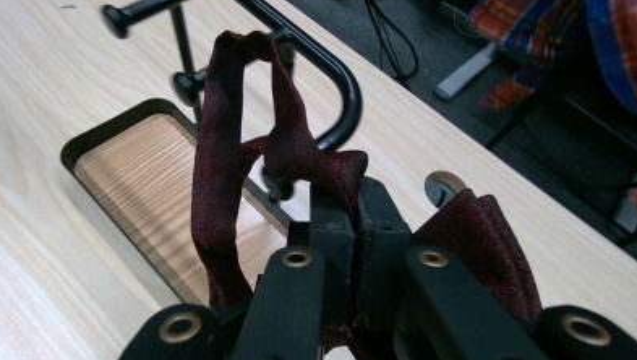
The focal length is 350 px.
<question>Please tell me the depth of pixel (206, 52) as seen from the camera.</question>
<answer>39 cm.</answer>
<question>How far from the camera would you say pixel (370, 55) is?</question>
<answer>147 cm.</answer>
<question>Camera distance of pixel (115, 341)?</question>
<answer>24 cm.</answer>
